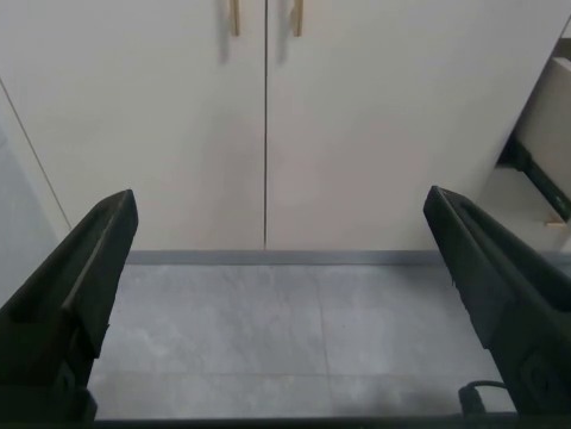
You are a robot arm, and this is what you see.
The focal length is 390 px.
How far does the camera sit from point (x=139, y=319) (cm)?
87.4 cm
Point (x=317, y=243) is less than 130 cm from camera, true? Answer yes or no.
yes
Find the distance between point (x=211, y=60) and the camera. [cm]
58.1 cm
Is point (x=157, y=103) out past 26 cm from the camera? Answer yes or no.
yes
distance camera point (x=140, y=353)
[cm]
81.6 cm
